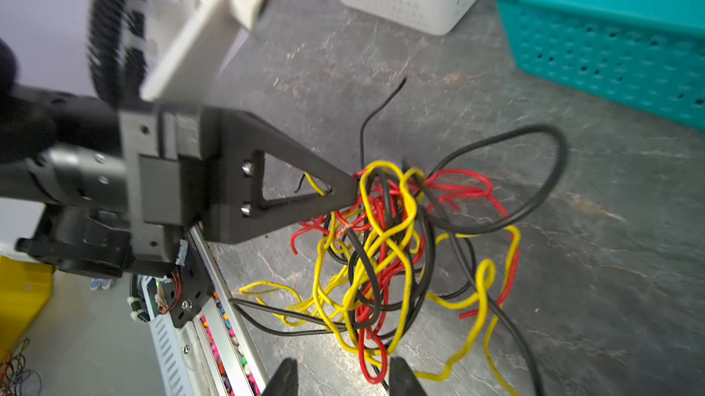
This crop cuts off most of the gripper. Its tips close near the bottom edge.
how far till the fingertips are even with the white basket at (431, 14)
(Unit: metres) 0.262 m.
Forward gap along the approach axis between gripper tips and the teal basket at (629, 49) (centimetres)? 11.5 cm.
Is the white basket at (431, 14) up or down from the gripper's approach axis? Up.
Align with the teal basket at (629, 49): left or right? Right.
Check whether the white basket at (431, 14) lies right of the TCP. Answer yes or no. Yes.
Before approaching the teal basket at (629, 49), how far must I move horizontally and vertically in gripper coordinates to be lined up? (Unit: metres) Right 0.168 m and up 0.103 m.
